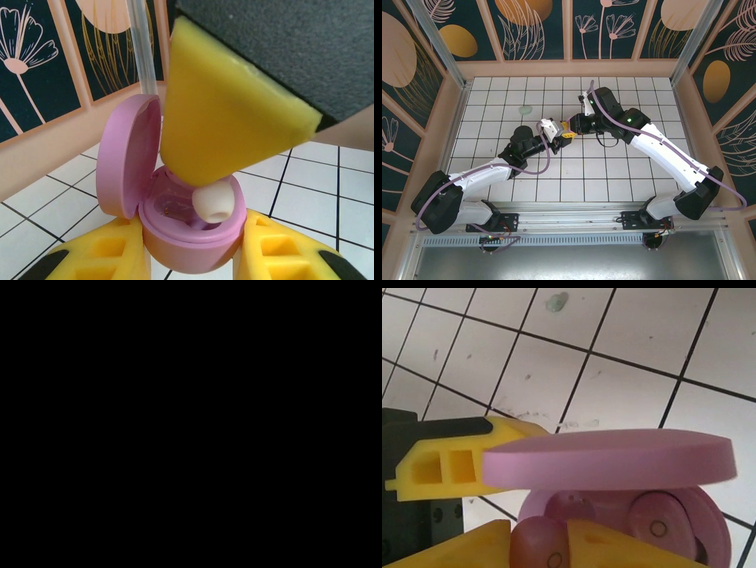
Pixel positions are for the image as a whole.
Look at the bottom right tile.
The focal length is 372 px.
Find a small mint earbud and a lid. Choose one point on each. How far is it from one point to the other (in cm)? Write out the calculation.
Small mint earbud: pixel (557, 302), depth ≈ 42.5 cm
Lid: pixel (608, 457), depth ≈ 7.1 cm
Gap across the image ≈ 12.6 cm
Depth gap = 42.5 − 7.1 = 35.4 cm
Total distance = √(gap across the image² + depth gap²) = √(12.6² + 35.4²) = 37.6 cm
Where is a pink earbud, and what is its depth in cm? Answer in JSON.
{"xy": [542, 549], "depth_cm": 8.3}
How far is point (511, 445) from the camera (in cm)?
9.1
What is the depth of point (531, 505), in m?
0.115
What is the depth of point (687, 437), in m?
0.078
